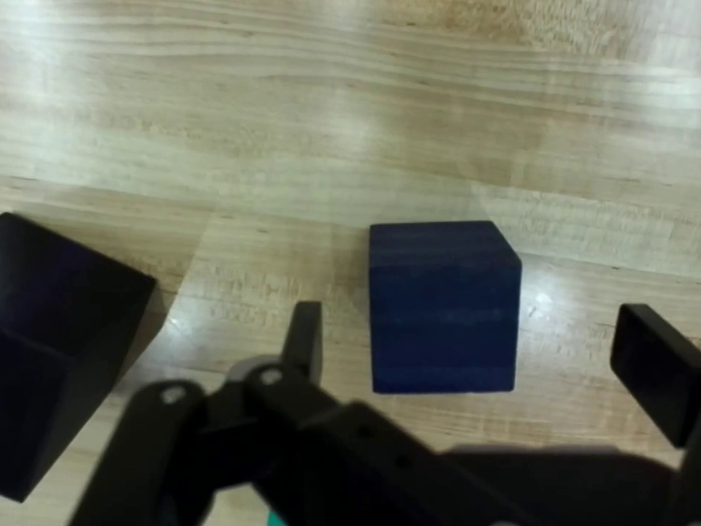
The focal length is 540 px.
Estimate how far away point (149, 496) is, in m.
0.080
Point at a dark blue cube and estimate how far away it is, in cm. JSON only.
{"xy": [444, 314], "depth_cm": 18.0}
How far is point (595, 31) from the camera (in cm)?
19.6
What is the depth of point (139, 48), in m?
0.201
